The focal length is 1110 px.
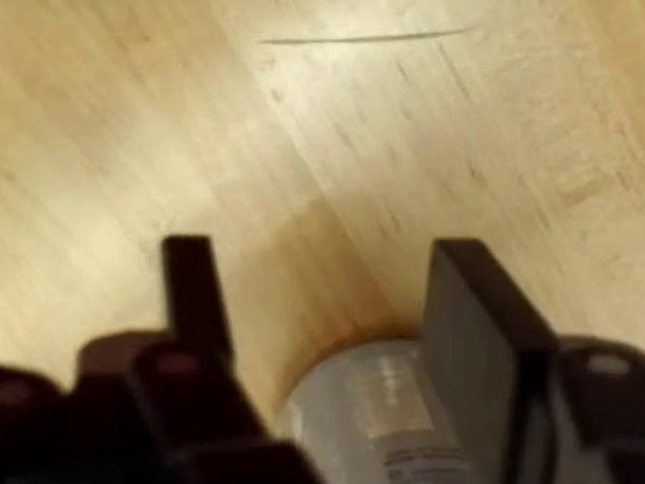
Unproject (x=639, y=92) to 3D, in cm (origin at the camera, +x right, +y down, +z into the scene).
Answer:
(8.1, -3.9, 30.6)

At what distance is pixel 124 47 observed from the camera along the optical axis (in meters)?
0.281

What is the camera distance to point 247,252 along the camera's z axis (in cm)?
31.5

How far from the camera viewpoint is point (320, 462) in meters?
0.303

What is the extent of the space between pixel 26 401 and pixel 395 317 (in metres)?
0.223

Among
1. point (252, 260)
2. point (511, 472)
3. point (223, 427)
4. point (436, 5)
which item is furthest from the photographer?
point (252, 260)

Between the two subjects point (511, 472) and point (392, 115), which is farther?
point (392, 115)

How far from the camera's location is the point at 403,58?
11.52 inches

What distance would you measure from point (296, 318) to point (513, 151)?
7.7 centimetres

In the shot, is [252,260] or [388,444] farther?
[252,260]

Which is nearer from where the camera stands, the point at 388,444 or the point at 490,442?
the point at 490,442

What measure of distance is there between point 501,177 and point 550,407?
0.600 feet

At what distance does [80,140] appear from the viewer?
0.957 feet

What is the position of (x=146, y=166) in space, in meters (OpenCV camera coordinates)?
(-0.048, -0.021, 0.298)

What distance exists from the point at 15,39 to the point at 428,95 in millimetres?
109

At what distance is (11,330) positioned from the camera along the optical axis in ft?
1.042

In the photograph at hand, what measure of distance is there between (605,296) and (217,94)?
127mm

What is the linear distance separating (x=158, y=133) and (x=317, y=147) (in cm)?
4.3

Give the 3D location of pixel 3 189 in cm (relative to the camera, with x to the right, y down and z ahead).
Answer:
(-8.8, -1.4, 29.5)

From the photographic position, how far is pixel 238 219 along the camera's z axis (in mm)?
309

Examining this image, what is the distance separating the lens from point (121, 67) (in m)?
0.283

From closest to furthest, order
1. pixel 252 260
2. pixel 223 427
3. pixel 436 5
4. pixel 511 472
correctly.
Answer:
pixel 223 427, pixel 511 472, pixel 436 5, pixel 252 260

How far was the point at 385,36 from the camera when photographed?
28.9 centimetres
